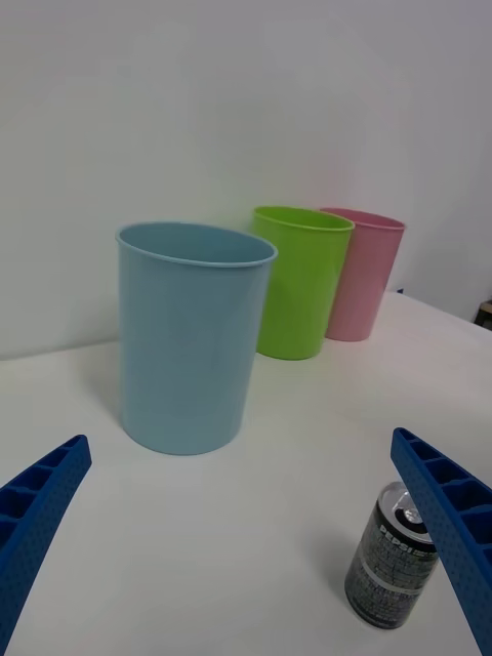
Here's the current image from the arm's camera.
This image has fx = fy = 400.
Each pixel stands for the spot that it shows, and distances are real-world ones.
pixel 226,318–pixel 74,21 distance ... 389 mm
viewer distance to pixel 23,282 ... 539 mm
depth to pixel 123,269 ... 377 mm
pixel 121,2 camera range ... 469 mm
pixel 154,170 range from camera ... 575 mm
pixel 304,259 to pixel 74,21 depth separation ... 145 mm
